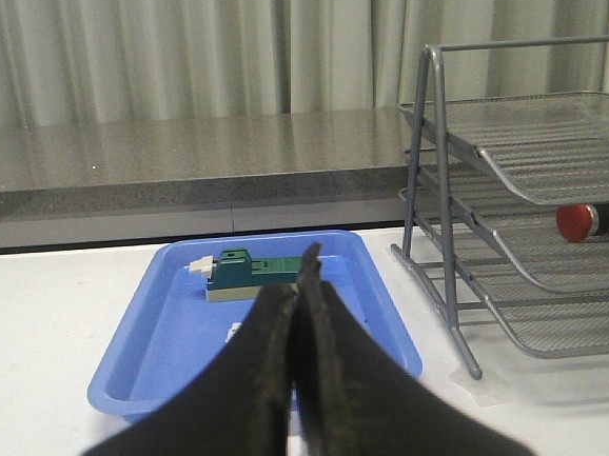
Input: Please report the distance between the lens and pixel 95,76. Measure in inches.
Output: 47.7 in
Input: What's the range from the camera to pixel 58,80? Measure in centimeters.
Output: 123.4 cm
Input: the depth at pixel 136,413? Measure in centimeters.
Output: 38.0 cm
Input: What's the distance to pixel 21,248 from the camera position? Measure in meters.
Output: 0.758 m
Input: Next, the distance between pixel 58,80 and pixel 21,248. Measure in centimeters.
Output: 64.0 cm
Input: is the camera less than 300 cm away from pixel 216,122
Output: yes
